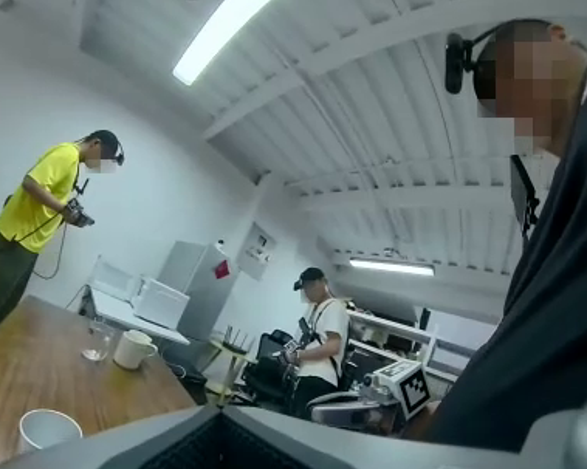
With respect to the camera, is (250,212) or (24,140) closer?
(24,140)

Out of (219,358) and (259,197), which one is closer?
(219,358)

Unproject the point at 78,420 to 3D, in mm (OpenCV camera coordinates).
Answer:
(-349, 311, 196)

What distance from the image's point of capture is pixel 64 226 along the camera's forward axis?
53.34 inches

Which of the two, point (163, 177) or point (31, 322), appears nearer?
point (31, 322)

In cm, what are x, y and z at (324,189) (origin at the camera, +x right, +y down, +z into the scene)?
(39.1, -56.0, 307.1)

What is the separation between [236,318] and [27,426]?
267.5cm

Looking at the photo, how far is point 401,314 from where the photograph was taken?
4609mm

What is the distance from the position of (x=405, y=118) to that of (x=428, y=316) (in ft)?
17.10

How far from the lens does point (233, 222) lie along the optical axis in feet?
9.03

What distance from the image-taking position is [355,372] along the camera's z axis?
8.376ft

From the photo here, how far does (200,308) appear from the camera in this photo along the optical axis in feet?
5.99

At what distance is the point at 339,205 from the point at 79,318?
274.3 cm

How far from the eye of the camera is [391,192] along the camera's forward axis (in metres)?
2.56

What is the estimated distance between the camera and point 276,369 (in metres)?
2.49

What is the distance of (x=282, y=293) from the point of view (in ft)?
10.65

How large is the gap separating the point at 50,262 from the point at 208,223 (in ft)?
5.39
